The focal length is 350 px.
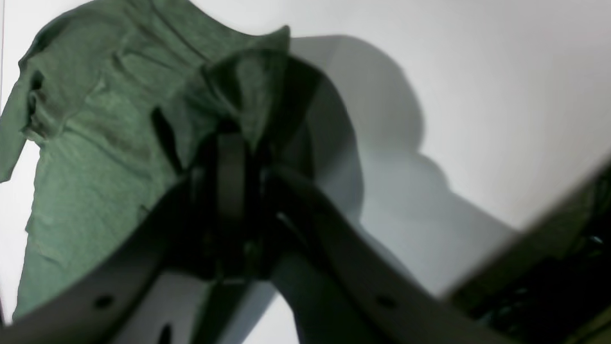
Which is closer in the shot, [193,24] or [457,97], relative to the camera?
[457,97]

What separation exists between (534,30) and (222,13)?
12.8 cm

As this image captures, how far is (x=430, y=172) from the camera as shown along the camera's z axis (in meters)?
0.111

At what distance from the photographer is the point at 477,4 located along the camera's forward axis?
4.00 inches

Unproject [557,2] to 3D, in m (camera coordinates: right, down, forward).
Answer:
(0.059, -0.040, 0.091)

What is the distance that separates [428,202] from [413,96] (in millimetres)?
33

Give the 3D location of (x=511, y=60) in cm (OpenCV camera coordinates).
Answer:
(5.2, -2.8, 9.7)

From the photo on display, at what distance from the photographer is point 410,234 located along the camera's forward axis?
0.376ft

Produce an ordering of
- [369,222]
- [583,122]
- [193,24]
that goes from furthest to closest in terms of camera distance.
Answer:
[193,24] > [369,222] > [583,122]

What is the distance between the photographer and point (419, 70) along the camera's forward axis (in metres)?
0.112

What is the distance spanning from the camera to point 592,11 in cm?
8.7

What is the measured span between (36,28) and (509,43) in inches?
19.90

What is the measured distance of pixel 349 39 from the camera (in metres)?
0.127

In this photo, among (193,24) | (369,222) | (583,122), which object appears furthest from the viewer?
(193,24)

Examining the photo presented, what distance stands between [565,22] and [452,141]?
3.6 cm

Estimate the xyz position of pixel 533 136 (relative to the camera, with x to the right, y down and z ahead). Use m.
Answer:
(0.056, -0.009, 0.095)

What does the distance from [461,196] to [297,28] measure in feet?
0.283

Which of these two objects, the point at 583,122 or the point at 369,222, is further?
the point at 369,222

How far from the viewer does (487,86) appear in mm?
101

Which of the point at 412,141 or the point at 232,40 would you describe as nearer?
the point at 412,141

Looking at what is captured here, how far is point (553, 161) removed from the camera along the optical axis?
92mm

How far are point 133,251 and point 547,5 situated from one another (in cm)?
11.1

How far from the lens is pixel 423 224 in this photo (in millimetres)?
112
